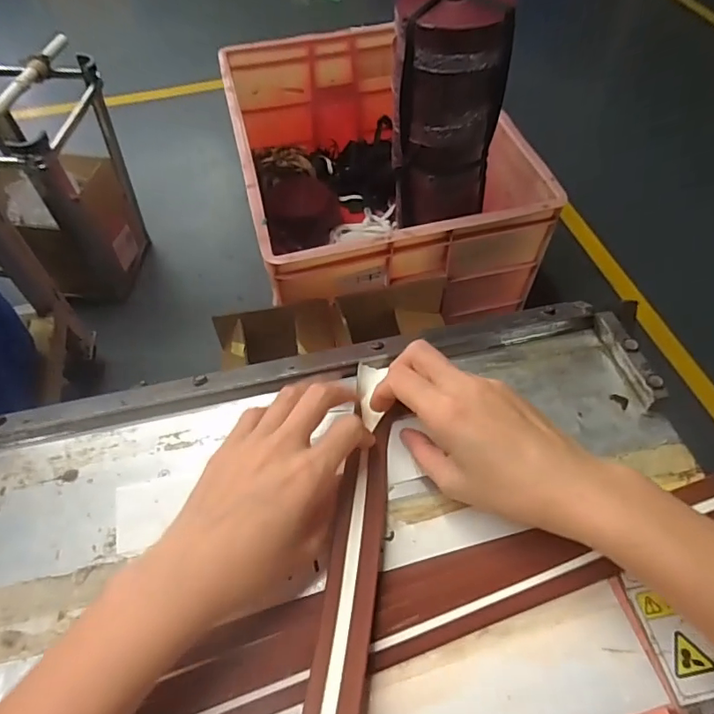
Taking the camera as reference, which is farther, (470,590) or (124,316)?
(124,316)

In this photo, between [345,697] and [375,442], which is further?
[375,442]

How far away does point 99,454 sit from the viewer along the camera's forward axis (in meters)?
0.37

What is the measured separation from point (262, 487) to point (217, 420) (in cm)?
11.9

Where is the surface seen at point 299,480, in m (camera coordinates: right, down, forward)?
(-0.032, 0.069, 0.284)

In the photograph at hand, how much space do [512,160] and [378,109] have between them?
0.63 meters

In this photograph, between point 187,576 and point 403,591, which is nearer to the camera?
point 187,576

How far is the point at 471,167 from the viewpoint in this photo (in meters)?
0.97

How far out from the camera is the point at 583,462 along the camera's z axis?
0.28 m

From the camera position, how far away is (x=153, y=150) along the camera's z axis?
193.7cm

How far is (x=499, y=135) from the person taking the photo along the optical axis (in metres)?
1.20

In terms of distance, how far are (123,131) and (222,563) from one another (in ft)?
6.61

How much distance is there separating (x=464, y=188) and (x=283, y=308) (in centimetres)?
43.7

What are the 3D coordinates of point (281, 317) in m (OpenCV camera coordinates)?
(-0.158, -0.082, 1.066)

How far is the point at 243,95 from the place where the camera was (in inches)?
59.87

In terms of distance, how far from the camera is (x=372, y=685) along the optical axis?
0.934 feet

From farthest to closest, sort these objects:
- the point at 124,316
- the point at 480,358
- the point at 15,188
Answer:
the point at 124,316
the point at 15,188
the point at 480,358

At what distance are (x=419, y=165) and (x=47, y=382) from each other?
2.799 ft

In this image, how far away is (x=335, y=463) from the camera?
298mm

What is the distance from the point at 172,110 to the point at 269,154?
0.55 m

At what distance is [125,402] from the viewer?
1.272 ft

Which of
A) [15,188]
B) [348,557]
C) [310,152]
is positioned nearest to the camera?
[348,557]

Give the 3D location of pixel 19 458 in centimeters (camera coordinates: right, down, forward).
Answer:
(-24.4, 7.4, 36.9)
